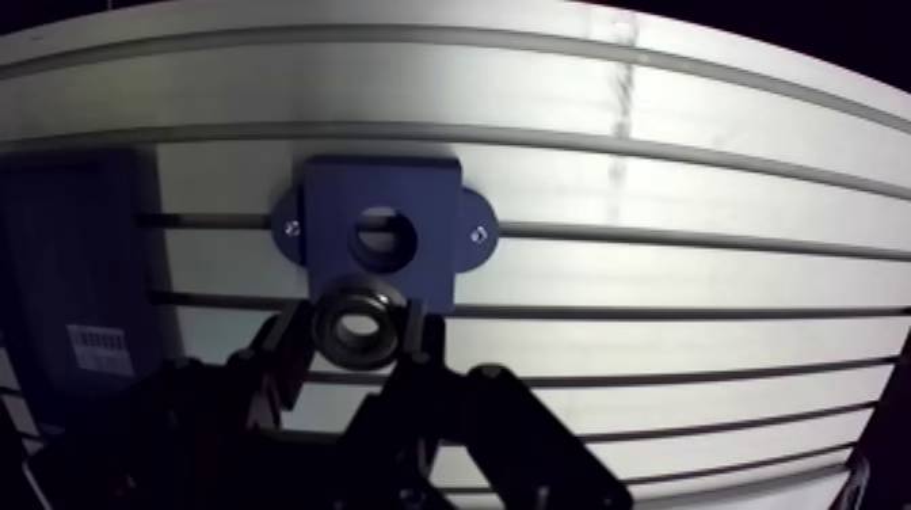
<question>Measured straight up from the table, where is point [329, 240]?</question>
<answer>~25 millimeters</answer>
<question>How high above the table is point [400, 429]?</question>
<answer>~182 millimeters</answer>
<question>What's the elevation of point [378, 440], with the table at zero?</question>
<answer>~186 millimeters</answer>
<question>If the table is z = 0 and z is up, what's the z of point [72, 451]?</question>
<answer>~191 millimeters</answer>
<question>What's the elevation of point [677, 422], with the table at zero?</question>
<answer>~0 millimeters</answer>
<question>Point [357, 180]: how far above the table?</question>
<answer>~24 millimeters</answer>
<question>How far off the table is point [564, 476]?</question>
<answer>~193 millimeters</answer>
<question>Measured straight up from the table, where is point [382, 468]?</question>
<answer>~195 millimeters</answer>
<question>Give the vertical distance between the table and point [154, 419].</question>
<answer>~174 millimeters</answer>
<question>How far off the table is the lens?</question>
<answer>~261 millimeters</answer>
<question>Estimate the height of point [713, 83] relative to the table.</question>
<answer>~0 millimeters</answer>
